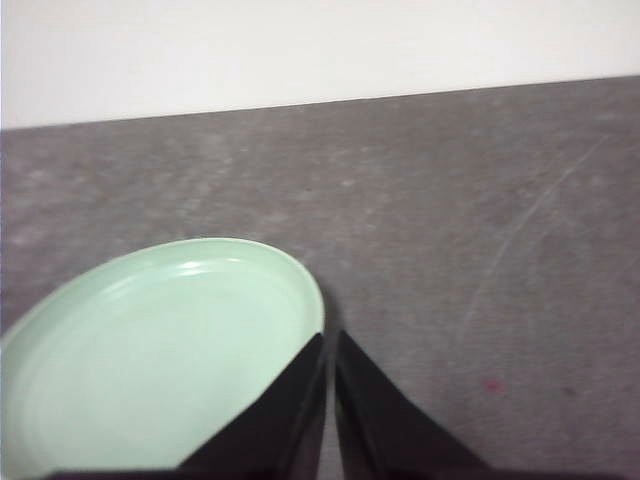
Is the green plate at 161,349 in excess of 10 cm from the lens? yes
Can you tell how far the spot at 232,284 is from the camera? around 33.1 cm
How much distance separates the camera from the spot at 329,301? around 31.4 cm
Please identify which of the spot at 549,95 and the spot at 107,444 is nearest the camera. the spot at 107,444
Which one is more distant from the lens: the spot at 447,40 or the spot at 585,319? the spot at 447,40
How far is the spot at 167,216 from where the picture was taken? around 44.4 cm
